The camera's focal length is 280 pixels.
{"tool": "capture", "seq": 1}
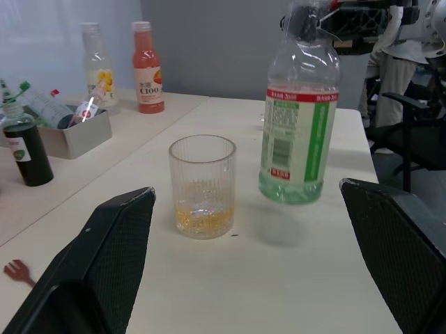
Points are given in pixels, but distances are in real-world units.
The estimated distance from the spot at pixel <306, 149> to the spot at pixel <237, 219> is 12.9cm.
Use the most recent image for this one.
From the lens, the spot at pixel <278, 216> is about 32.6cm away.
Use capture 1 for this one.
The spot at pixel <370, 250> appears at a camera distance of 8.2cm.
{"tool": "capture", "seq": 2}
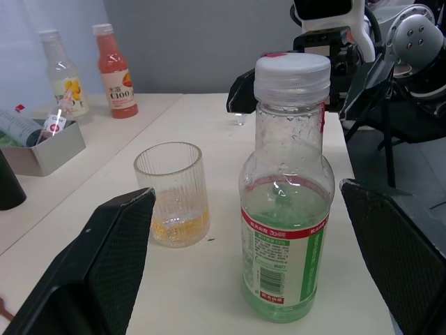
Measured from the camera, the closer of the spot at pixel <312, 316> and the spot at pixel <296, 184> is the spot at pixel <296, 184>.
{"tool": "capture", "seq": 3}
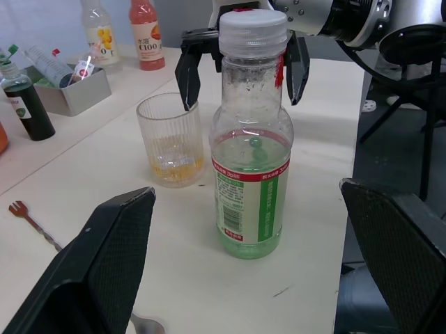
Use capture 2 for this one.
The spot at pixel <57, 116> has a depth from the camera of 46.5cm.
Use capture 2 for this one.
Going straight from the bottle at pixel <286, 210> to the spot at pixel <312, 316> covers 11.2cm.
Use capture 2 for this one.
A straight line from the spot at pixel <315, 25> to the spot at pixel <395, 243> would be 19.3cm long.
